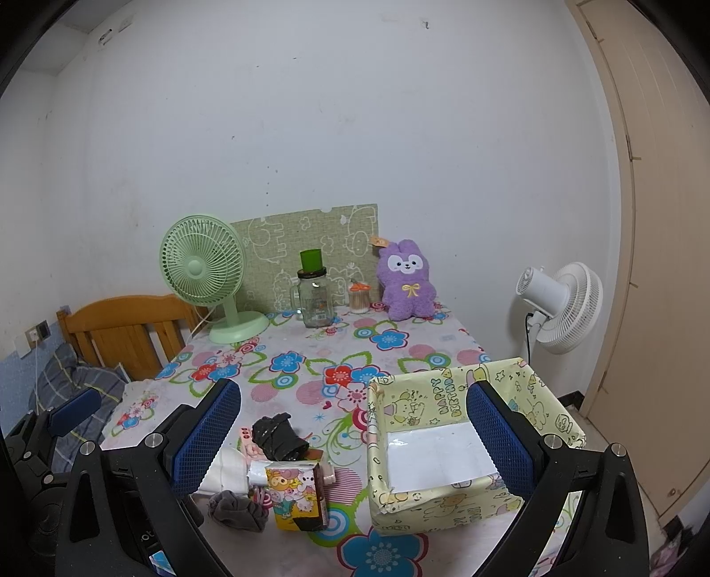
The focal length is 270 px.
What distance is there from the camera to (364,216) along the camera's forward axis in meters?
0.73

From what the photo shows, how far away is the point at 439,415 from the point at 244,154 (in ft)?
2.54

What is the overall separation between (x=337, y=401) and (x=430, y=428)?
0.513ft

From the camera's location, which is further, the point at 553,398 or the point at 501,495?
the point at 553,398

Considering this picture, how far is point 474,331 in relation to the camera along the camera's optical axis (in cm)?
85.7

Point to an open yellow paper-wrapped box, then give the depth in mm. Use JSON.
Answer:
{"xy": [448, 444], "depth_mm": 290}

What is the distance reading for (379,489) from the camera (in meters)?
0.17

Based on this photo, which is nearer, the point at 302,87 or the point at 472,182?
the point at 302,87

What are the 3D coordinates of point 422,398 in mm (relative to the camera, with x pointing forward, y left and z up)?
(299, -81, -109)

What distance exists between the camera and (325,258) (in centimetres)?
76.4

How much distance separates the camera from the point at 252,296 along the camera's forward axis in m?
0.79

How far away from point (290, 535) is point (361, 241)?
27.28 inches

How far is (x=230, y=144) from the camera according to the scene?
631 mm

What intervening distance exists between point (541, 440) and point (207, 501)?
34.8cm

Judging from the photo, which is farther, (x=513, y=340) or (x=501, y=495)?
(x=513, y=340)

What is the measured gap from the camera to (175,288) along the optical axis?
55.2 centimetres

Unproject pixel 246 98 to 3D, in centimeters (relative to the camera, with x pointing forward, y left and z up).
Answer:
(58.1, 30.9, 59.5)

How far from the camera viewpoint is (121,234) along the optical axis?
686 millimetres
